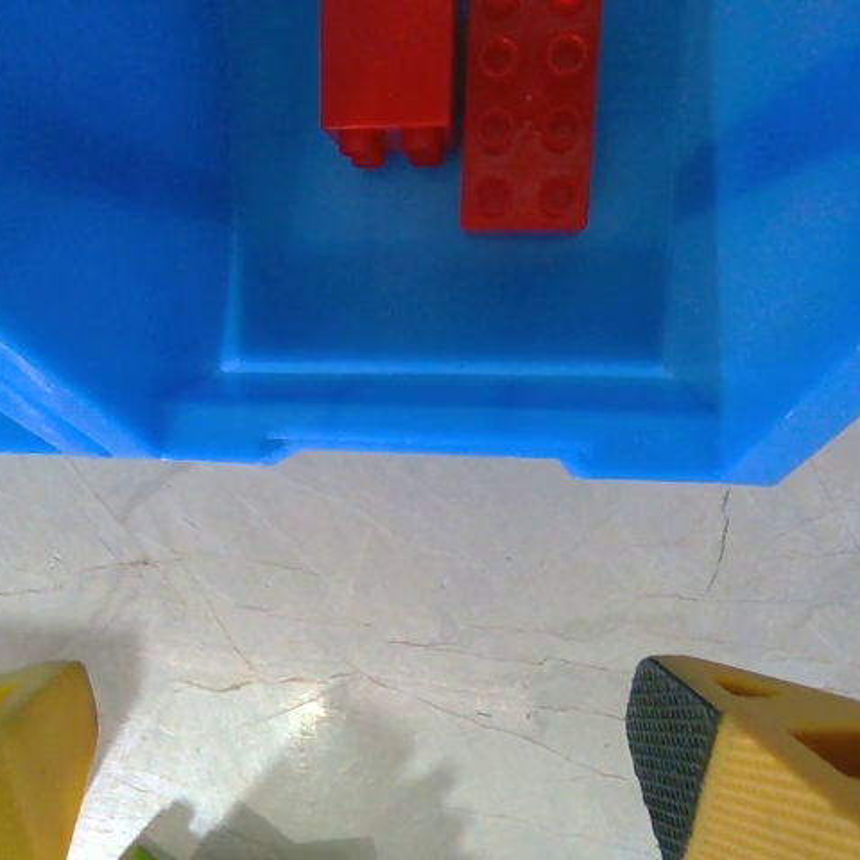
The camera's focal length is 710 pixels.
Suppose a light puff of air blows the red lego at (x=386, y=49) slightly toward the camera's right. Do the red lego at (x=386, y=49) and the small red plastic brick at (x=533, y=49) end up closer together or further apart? closer together
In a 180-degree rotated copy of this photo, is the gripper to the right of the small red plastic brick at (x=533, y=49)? yes
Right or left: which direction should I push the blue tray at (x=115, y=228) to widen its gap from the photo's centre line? left
